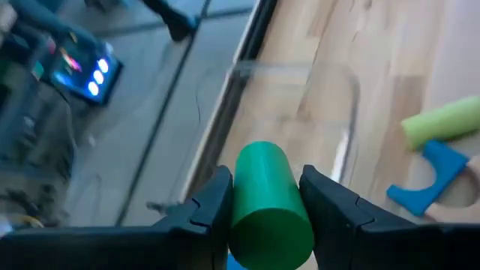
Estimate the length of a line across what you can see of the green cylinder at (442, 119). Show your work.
Real size ≈ 2.8 cm
Edge pixels: (439, 108), (449, 138)
Size in the image = √((449 - 439)² + (138 - 108)²) = 32 px
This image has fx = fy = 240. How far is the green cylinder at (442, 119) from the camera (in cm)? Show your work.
Distance = focal length × real size / size in the image = 240 × 2.8 / 32 = 21.0 cm
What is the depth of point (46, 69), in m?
2.07
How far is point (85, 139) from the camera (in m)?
2.34
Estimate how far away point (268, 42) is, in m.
0.39
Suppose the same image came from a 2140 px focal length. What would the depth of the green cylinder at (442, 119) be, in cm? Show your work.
Distance = focal length × real size / size in the image = 2140 × 2.8 / 32 = 187.2 cm
